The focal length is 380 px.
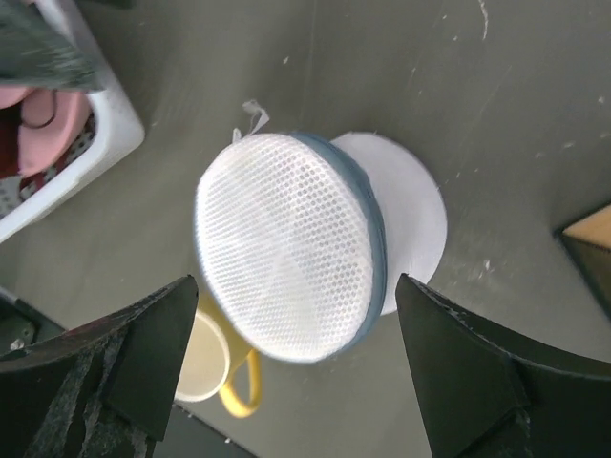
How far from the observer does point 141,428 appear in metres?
0.10

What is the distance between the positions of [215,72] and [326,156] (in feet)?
0.77

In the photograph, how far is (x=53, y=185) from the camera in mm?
320

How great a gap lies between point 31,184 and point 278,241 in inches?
14.68

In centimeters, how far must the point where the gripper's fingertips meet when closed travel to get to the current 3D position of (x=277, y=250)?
8.6

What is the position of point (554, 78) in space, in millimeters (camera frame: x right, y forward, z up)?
(211, 313, 130)

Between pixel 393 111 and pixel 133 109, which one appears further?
pixel 133 109

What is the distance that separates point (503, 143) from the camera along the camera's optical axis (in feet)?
1.08

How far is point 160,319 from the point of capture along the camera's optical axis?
0.11 metres

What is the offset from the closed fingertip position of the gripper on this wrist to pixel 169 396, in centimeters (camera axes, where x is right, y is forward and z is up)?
(-3.9, -3.1, -3.2)

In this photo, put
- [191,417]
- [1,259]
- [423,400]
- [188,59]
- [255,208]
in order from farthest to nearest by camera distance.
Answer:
1. [1,259]
2. [191,417]
3. [188,59]
4. [255,208]
5. [423,400]

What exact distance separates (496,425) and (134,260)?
1.420ft

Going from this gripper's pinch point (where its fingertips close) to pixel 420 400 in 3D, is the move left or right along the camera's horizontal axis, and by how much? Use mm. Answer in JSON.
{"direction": "right", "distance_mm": 41}

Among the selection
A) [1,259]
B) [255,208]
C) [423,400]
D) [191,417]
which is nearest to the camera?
[423,400]

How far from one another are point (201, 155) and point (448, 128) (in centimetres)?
24.8

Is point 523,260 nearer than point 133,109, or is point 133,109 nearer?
point 523,260

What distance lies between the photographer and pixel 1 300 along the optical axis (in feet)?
1.60

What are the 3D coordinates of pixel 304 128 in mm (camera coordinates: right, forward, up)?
(-1, 370, 103)

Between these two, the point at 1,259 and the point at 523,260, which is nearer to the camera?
the point at 523,260

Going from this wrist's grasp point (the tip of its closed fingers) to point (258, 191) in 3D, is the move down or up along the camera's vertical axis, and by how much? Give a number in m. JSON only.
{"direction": "up", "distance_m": 0.046}

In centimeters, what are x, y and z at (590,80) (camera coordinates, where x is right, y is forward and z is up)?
(23.7, 30.7, 12.6)

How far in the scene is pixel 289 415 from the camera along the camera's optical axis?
41.1 cm

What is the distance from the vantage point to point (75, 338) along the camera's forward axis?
84 mm

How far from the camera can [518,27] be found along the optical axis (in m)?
0.32

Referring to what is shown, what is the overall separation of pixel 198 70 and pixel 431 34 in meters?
0.23

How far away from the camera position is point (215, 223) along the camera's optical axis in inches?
9.98

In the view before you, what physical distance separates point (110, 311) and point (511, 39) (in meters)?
0.51
